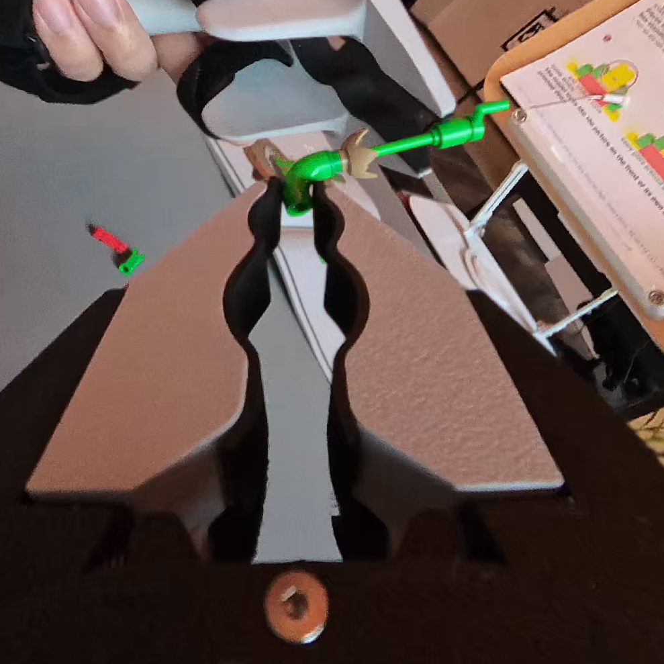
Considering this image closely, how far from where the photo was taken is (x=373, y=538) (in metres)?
0.264

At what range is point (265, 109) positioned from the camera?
0.175 metres

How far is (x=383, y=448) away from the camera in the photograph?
0.073m

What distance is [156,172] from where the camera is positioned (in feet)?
0.921

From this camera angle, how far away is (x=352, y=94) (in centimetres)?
17.4

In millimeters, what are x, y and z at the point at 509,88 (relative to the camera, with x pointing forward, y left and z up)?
(487, -169, 235)

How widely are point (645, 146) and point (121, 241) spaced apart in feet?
1.465

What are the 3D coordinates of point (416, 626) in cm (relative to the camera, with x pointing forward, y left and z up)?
(5.5, -0.7, -2.5)

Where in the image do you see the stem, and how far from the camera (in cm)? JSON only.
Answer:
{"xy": [421, 141], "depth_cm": 15.4}

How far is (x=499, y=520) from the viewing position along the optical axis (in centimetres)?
6.7

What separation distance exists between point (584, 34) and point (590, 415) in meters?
0.539

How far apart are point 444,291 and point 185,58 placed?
0.504 feet

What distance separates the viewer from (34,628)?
5.4 cm

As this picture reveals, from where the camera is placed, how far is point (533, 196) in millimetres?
1719
